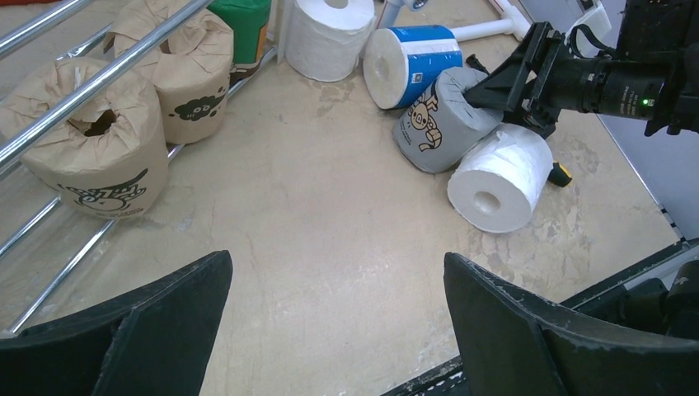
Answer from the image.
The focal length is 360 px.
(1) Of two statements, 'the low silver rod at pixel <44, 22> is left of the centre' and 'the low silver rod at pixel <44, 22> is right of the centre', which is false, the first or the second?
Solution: The second
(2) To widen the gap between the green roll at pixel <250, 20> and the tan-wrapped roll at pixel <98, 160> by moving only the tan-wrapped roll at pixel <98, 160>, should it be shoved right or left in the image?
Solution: Left
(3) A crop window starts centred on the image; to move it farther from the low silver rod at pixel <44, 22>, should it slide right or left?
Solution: Right
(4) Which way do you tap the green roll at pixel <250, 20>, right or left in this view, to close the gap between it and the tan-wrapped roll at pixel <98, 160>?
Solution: Left
